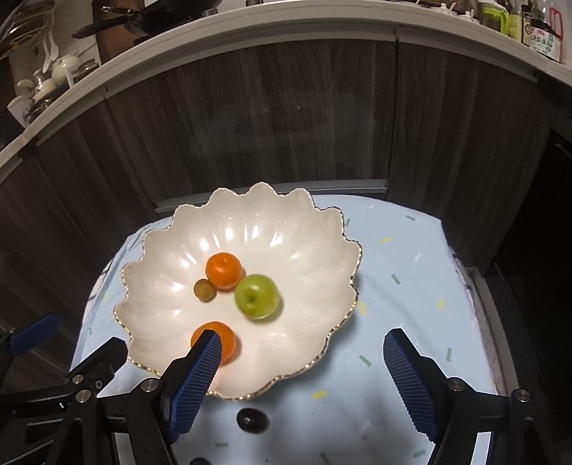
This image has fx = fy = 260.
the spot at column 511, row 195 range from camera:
483mm.
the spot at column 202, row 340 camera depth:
98mm.
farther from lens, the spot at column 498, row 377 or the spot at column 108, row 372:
The spot at column 498, row 377.
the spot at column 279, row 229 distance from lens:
350mm.
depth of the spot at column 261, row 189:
358mm.
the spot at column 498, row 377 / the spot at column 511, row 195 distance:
566mm.
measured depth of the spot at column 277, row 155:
518mm.
